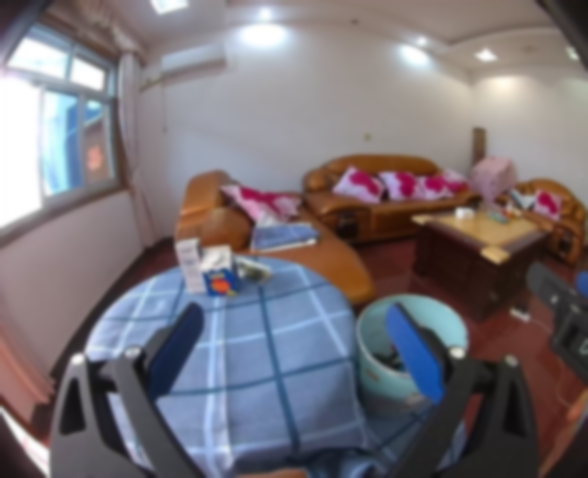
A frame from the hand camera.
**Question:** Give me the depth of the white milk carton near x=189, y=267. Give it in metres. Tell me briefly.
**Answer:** About 0.48m.

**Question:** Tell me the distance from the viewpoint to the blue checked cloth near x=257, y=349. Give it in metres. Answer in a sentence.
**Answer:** I'd estimate 0.34m.

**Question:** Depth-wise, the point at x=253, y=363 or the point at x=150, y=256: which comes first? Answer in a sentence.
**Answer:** The point at x=253, y=363 is in front.

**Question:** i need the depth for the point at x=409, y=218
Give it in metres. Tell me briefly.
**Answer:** 2.04m or so.

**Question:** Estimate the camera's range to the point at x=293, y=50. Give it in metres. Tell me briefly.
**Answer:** Depth: 2.13m.

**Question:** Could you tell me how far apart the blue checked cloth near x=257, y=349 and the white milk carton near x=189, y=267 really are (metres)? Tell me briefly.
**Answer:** 0.26m or so.

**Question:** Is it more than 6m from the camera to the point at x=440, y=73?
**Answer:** No.

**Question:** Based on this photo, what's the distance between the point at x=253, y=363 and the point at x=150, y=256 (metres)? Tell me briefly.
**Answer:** Roughly 2.47m.

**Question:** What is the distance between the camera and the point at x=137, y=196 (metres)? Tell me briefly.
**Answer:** About 2.06m from the camera.

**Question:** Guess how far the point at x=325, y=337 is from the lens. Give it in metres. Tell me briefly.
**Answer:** Looks like 0.35m.

